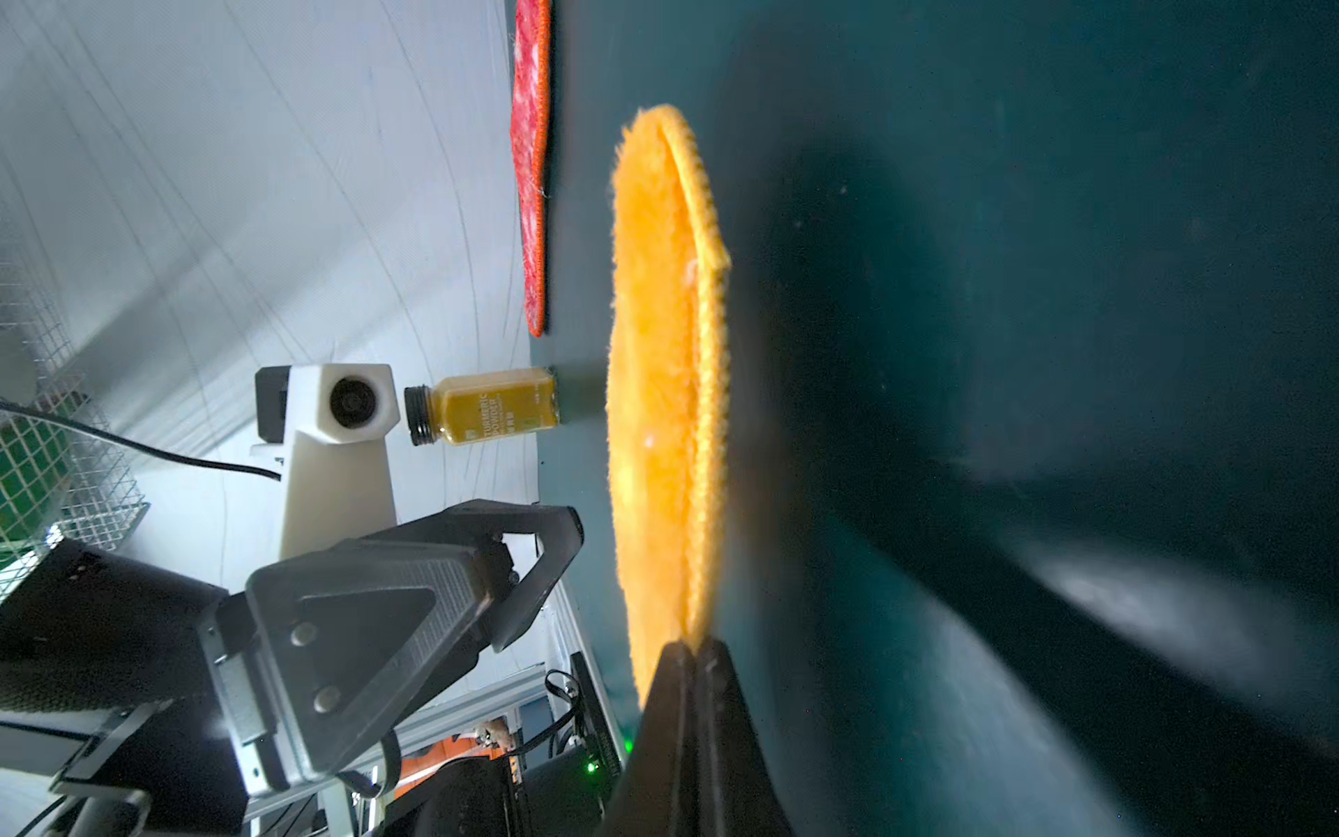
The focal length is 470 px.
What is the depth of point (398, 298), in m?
0.460
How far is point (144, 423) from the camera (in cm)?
40.9
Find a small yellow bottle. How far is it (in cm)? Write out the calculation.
Position in the image: (482, 406)
Opposite edges: (477, 375), (485, 438)
Span in pixels = sqrt((485 - 477)**2 + (438 - 375)**2) = 64 px
Physical span ~ 4.5 cm
Distance = focal length * physical span / span in pixels = 470 * 4.5 / 64 = 33.0 cm
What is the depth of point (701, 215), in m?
0.084
